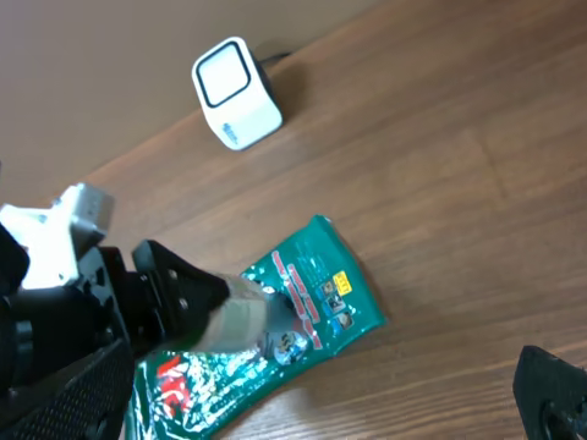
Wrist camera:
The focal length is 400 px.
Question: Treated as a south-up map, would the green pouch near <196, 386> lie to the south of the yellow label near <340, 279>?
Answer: no

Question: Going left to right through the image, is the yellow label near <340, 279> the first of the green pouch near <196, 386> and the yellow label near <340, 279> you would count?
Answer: no

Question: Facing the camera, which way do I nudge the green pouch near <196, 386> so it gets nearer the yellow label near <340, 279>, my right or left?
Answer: left

